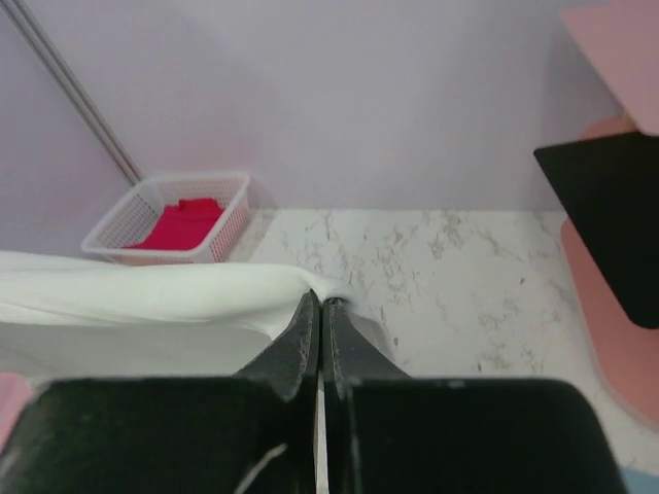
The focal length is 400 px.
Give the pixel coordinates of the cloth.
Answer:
(145, 293)

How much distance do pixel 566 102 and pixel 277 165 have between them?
0.54 metres

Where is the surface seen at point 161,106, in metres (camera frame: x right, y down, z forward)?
(-0.353, -0.301, 0.849)

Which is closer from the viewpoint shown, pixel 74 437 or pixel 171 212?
pixel 74 437

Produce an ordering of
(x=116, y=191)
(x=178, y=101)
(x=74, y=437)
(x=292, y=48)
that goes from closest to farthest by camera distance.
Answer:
(x=74, y=437) < (x=292, y=48) < (x=178, y=101) < (x=116, y=191)

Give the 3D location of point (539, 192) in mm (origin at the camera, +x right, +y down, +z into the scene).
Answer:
(382, -100, 723)

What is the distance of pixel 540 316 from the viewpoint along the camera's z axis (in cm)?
60.0

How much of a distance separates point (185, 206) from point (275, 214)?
0.24m

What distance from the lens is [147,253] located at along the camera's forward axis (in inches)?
32.25

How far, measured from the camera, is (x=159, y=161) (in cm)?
98.0

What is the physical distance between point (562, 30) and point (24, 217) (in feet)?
3.29

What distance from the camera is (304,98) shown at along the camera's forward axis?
0.73 metres

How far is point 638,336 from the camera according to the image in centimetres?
51.3

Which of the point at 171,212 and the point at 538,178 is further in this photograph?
the point at 171,212

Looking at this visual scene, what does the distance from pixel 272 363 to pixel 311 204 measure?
33.46 inches

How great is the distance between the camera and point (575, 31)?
16.59 inches

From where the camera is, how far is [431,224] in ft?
2.61

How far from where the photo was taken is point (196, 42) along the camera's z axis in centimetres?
71.4
